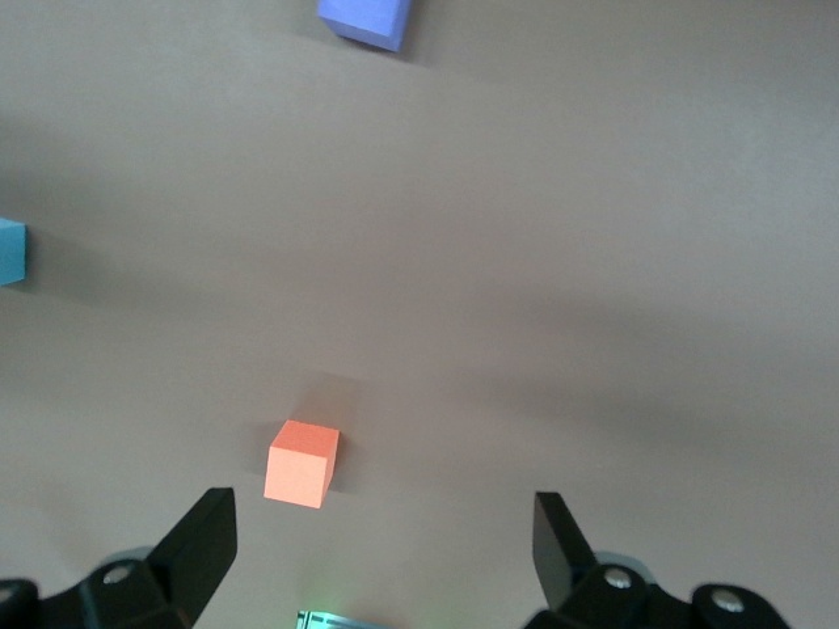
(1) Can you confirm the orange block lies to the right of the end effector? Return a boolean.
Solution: false
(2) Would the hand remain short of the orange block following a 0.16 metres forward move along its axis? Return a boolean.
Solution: true
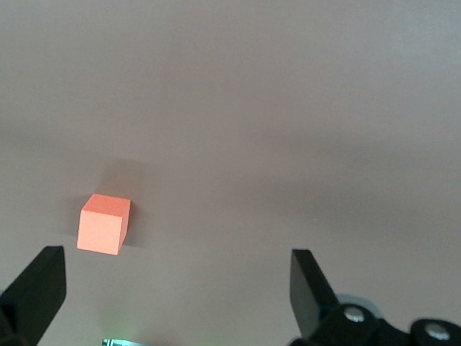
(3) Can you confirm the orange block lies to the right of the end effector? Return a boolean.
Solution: false
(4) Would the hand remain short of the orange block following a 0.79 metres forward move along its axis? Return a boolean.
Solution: false
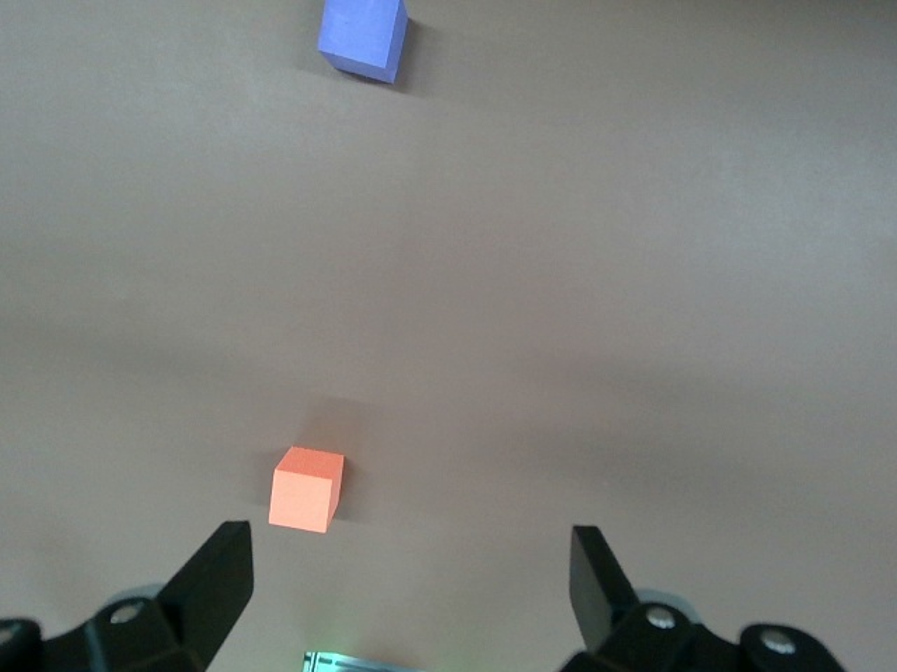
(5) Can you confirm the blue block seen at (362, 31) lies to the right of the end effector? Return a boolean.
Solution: false
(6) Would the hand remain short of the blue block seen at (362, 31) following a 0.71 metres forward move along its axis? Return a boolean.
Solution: false
